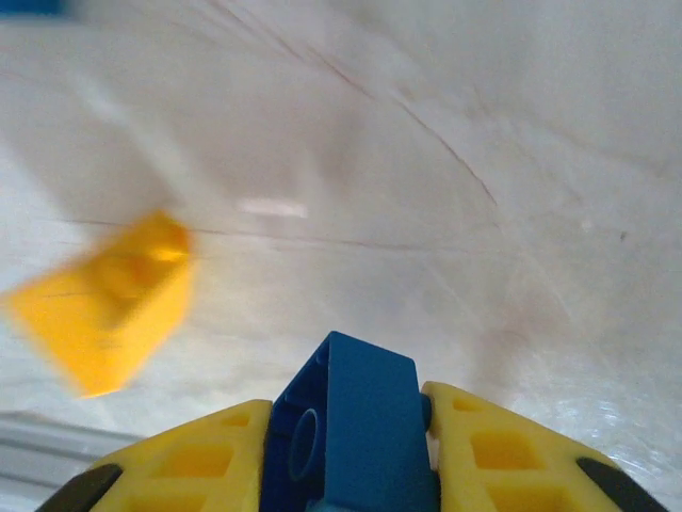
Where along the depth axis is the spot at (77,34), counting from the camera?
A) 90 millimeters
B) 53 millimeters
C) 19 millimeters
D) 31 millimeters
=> A
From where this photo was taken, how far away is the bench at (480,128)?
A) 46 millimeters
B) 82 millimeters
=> B
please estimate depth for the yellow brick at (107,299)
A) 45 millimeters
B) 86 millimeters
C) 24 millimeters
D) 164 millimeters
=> B
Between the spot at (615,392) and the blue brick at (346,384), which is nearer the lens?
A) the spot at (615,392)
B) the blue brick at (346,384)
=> B
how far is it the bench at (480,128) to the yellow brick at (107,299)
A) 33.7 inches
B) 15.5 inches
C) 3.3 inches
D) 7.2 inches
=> C
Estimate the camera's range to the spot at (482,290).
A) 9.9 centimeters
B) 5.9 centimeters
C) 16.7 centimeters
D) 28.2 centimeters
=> A
